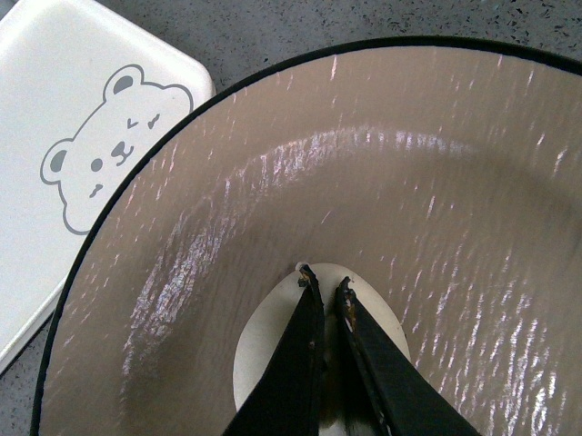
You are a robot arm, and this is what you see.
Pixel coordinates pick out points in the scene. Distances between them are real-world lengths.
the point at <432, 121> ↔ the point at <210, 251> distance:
9.8 centimeters
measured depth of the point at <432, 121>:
12.3 centimeters
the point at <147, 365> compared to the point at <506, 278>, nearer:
the point at <506, 278>
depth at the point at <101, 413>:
13.1 centimeters
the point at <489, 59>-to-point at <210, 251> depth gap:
4.1 centimeters
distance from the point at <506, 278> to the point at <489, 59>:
6.7 centimeters
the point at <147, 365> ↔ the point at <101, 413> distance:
2.2 centimeters
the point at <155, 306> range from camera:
14.6 centimeters
